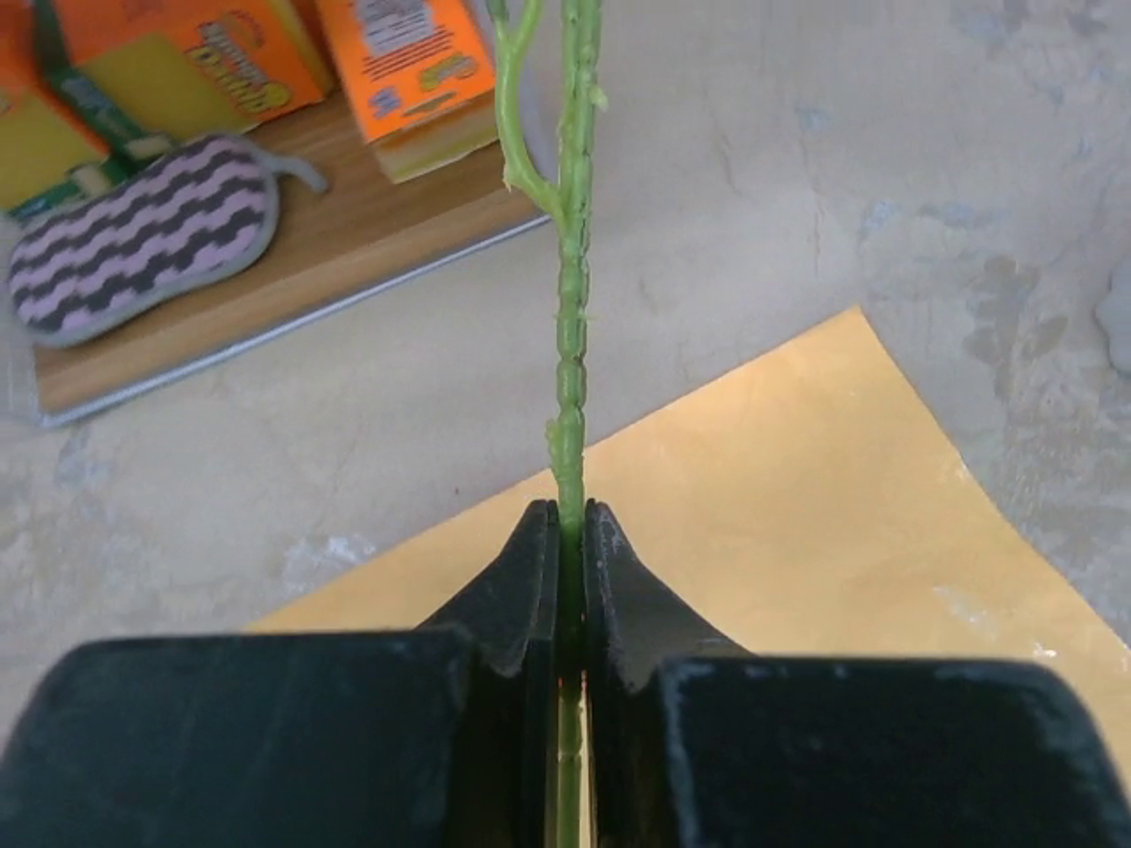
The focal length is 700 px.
Can you tell me which is farther away, the striped sponge @ (195, 219) or the orange paper sheet @ (796, 495)?
(a) the orange paper sheet
(b) the striped sponge
(b)
What's your best estimate of how long the striped sponge @ (195, 219) is?
(a) 303 mm
(b) 168 mm
(b)
Tell me how far it is between the orange paper sheet @ (796, 495) and the striped sponge @ (195, 219).
(a) 159 mm
(b) 333 mm
(b)
